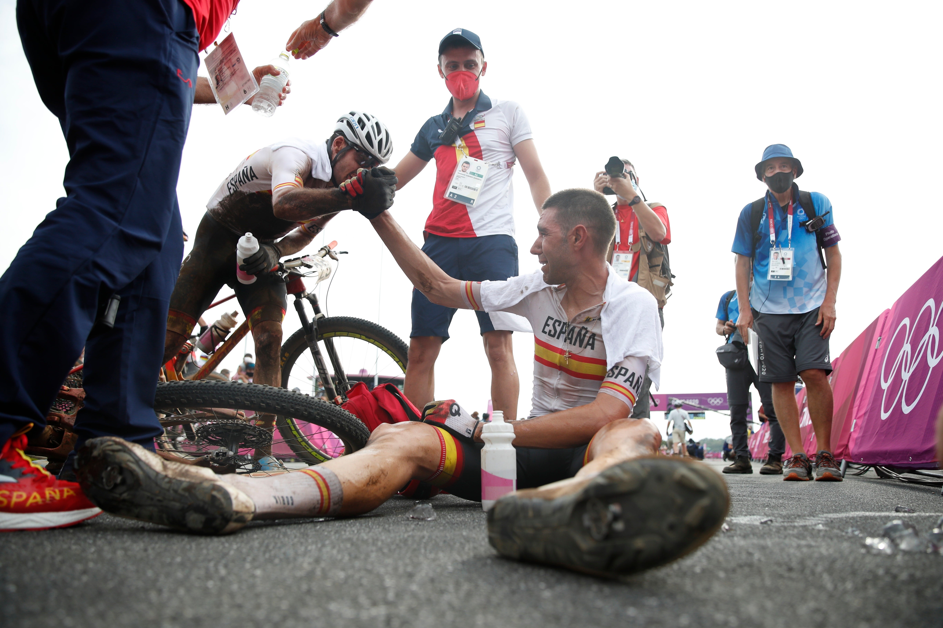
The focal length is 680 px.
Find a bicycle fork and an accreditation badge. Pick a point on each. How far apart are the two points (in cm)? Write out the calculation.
Bicycle fork: at (317, 351), depth ≈ 233.2 cm
Accreditation badge: at (229, 75), depth ≈ 155.7 cm
Offset across the image ≈ 68.0 cm
Depth offset = 233.2 − 155.7 = 77.5 cm
Distance = √(offset across the image² + depth offset²) = √(68.0² + 77.5²) = 103.1 cm
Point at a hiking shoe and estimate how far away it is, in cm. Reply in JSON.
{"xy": [612, 518], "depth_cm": 77.4}
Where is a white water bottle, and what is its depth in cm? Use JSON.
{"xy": [497, 460], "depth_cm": 130.1}
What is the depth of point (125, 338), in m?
1.176
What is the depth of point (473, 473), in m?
1.368
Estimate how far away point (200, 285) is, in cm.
200.4
